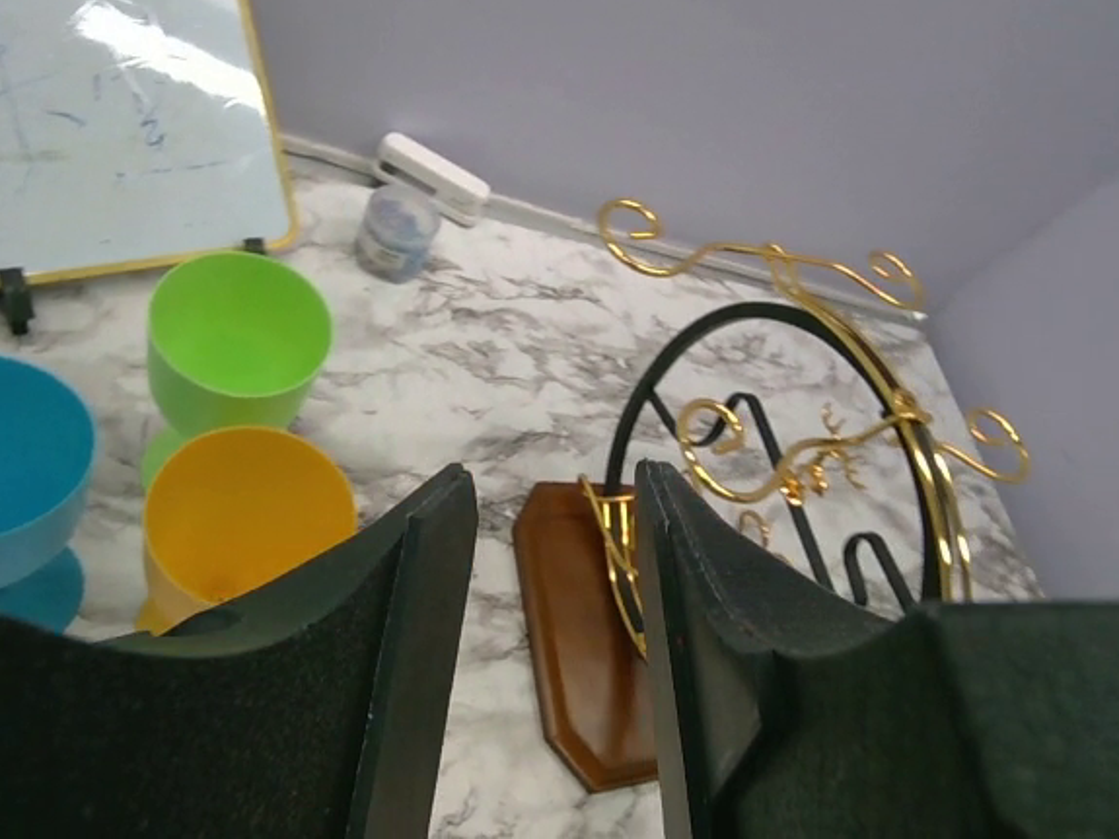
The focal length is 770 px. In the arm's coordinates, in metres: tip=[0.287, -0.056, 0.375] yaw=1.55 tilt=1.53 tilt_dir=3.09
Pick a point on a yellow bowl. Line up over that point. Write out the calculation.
Yellow bowl: pixel (248, 503)
Going straight down, the gripper lands at: (248, 780)
Offset right in the image ≈ -0.043 m
Offset up in the image ≈ 0.093 m
Image right, in the arm's axes = (cos(yaw), sin(yaw)) = (cos(1.55), sin(1.55)) = (0.021, 1.000)
Image up, in the arm's axes = (-sin(yaw), cos(yaw)) = (-1.000, 0.021)
Move = offset right · image right + offset up · image up = -0.043 · (0.021, 1.000) + 0.093 · (-1.000, 0.021) = (-0.094, -0.041) m
Target = tip + move = (0.287, -0.056) + (-0.094, -0.041) = (0.193, -0.097) m
Length of the move = √((-0.094)² + (-0.041)²) = 0.103 m
Lined up before the move (within 0.02 m)? 0.103 ≥ 0.02, so no
